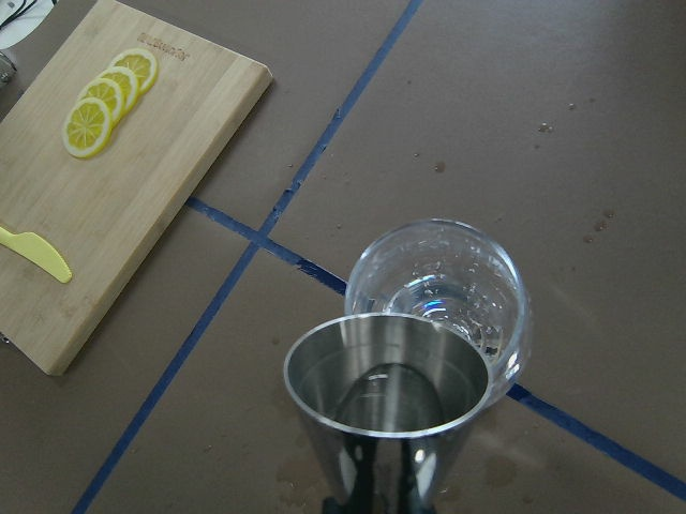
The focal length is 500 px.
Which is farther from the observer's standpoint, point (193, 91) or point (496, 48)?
point (193, 91)

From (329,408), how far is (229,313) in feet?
0.780

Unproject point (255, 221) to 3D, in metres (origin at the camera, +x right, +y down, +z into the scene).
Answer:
(-0.076, -0.033, 0.429)

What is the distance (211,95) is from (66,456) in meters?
0.334

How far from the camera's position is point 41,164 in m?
0.484

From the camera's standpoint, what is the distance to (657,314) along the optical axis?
335 millimetres

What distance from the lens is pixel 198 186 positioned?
454 millimetres

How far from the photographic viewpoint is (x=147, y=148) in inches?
18.11

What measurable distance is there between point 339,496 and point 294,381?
0.041 meters

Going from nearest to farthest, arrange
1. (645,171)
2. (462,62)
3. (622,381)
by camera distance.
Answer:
(622,381) < (645,171) < (462,62)

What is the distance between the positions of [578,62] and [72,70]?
48.6 cm

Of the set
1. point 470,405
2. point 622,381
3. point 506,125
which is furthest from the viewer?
point 506,125

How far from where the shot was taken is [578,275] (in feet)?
1.164

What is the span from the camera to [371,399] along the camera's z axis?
0.191 meters

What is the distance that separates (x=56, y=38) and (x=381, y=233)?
44.7 centimetres

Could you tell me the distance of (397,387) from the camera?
19.2 cm

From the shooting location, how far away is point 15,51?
561 millimetres

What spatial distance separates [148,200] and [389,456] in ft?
1.195

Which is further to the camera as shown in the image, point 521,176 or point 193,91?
point 193,91

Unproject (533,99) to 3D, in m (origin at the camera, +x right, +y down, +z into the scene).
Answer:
(0.154, -0.130, 0.403)

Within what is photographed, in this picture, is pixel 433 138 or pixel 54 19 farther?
pixel 54 19

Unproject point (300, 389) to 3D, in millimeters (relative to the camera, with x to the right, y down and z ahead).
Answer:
(-15, 47, 180)

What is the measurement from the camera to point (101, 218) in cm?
44.8
